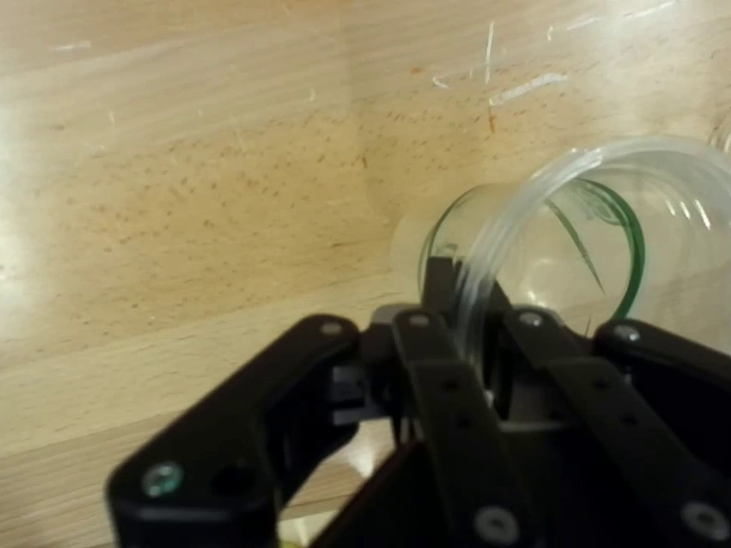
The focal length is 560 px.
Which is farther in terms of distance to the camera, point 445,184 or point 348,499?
point 445,184

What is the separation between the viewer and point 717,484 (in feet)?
0.24

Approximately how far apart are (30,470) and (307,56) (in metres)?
0.24

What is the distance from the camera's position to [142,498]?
0.08 meters

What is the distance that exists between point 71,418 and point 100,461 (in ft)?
0.09

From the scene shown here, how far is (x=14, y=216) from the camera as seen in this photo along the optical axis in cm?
25.7

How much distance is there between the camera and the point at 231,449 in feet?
0.28

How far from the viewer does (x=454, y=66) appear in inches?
10.72

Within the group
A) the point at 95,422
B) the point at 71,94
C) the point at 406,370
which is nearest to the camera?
the point at 406,370

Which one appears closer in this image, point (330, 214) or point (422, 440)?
point (422, 440)

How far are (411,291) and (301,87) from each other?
0.372 feet

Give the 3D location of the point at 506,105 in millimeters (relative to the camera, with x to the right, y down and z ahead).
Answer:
(70, -84, 279)

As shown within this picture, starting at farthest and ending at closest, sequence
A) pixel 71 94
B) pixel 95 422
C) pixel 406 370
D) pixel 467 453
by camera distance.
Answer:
pixel 95 422
pixel 71 94
pixel 406 370
pixel 467 453

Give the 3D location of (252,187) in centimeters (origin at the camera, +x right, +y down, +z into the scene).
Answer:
(-5.4, -4.2, 26.9)

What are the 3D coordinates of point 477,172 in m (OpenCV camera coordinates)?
(0.056, -0.051, 0.282)

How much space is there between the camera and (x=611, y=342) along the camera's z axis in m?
0.12

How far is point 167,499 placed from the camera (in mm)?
77

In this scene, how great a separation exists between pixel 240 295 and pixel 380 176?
91mm

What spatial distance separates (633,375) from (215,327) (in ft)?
0.69

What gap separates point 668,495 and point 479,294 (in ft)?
0.25

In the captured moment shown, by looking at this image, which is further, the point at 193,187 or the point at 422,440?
the point at 193,187

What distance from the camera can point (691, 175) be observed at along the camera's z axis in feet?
0.56

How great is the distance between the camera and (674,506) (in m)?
0.07
